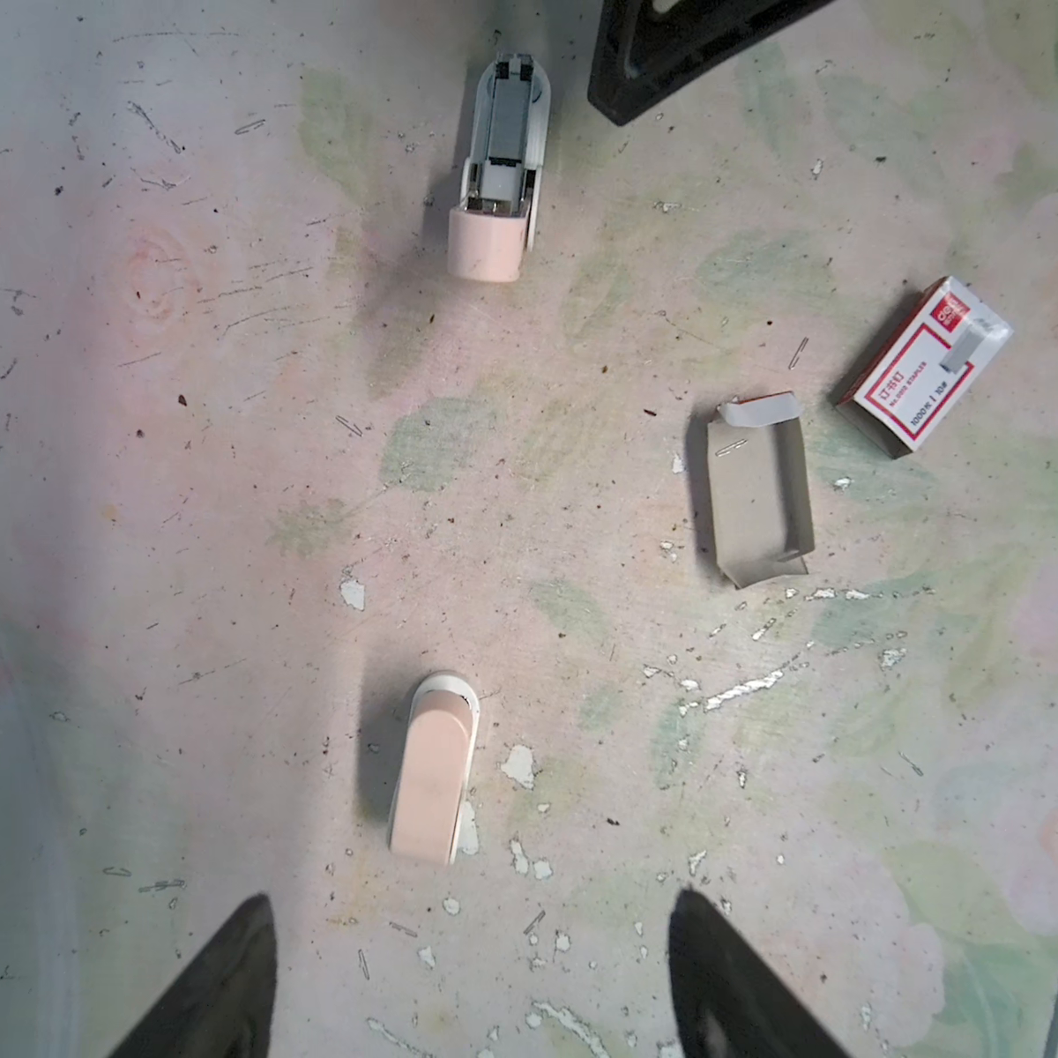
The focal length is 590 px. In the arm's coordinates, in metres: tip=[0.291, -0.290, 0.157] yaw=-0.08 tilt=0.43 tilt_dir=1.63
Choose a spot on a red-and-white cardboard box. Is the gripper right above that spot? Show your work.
Red-and-white cardboard box: at (952, 336)
Where the gripper would land: (486, 693)
Offset right in the image ~ 0.168 m
Offset up in the image ~ 0.127 m
Image right, in the arm's axes = (cos(yaw), sin(yaw)) = (cos(-0.08), sin(-0.08)) = (0.997, -0.080)
Image up, in the arm's axes = (-sin(yaw), cos(yaw)) = (0.080, 0.997)
Move = offset right * image right + offset up * image up = 0.168 * (0.997, -0.080) + 0.127 * (0.080, 0.997) = (0.178, 0.113) m
New position = tip + move = (0.291, -0.290) + (0.178, 0.113) = (0.469, -0.177) m
Distance to move = sqrt(0.178**2 + 0.113**2) = 0.211 m
Lined up (within 0.02 m)? 0.211 >= 0.02, so no
